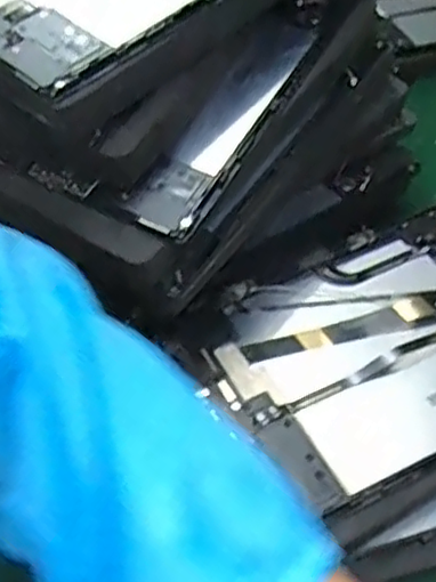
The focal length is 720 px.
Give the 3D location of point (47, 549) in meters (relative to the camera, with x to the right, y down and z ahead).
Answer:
(-0.059, 0.089, 0.248)

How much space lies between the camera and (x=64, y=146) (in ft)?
1.125

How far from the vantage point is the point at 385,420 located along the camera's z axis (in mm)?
396

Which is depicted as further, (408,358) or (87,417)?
(408,358)

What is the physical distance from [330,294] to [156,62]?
17.9cm

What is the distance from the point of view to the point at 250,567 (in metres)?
0.246

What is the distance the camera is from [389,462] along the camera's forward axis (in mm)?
381

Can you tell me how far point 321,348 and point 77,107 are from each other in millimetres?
196

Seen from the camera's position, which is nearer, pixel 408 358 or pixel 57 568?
pixel 57 568

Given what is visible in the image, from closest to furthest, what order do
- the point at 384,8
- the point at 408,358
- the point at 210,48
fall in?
the point at 210,48 < the point at 408,358 < the point at 384,8

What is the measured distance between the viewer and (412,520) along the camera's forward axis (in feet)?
1.261

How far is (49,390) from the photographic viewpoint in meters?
0.242

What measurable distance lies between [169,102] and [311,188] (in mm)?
126

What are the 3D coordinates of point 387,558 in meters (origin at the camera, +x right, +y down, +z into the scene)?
(0.087, 0.138, 0.381)

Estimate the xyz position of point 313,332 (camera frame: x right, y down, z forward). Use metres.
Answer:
(0.056, 0.025, 0.432)

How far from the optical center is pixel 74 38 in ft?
1.146

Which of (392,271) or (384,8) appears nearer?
(392,271)

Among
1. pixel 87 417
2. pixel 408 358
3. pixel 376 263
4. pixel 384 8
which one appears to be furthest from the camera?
pixel 384 8

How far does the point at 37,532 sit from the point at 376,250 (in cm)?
29.8

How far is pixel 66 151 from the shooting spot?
346 mm

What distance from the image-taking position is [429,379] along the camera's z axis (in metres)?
0.414

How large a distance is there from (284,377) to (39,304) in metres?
0.190
